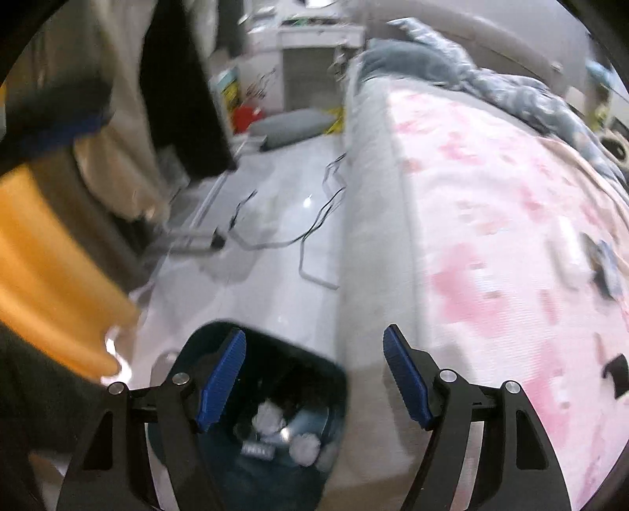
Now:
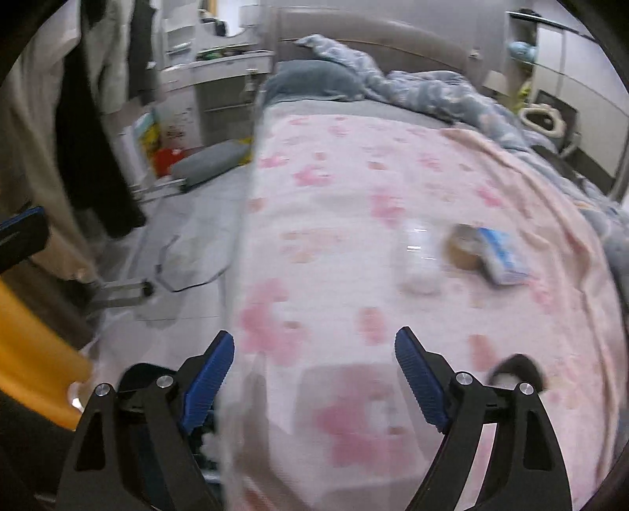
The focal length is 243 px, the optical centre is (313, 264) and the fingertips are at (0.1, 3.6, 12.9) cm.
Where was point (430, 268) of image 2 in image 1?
[582, 265]
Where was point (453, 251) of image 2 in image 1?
[587, 256]
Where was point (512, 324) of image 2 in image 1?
[614, 333]
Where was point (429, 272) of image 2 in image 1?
[583, 269]
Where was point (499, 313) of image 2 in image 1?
[607, 321]
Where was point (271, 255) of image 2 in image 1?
[450, 219]
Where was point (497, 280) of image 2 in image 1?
[610, 291]
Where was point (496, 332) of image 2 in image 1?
[607, 336]
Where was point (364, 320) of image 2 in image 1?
[544, 301]
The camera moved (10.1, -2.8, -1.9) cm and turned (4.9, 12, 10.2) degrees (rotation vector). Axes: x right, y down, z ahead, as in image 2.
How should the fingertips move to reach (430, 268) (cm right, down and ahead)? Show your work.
Same point in image 1: (582, 265)
Lens distortion: too large to triangulate
Estimated depth ≈ 15.9 cm
Right of the camera ≈ 8.4 cm
Down from the camera ≈ 0.2 cm
From the fingertips = (right, down, depth) − fingertips = (8.4, 0.2, 15.9) − (0.1, 3.6, 12.9) = (8.3, -3.4, 3.0) cm
If I closed now, would that point be between the fingertips? no
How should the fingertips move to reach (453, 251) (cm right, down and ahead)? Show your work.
Same point in image 1: (587, 256)
Lens distortion: too large to triangulate
Estimated depth ≈ 19.2 cm
Right of the camera ≈ 12.5 cm
Down from the camera ≈ -1.2 cm
From the fingertips = (right, down, depth) − fingertips = (12.5, -1.2, 19.2) − (0.1, 3.6, 12.9) = (12.4, -4.8, 6.3) cm
If I closed now, would that point be between the fingertips? no
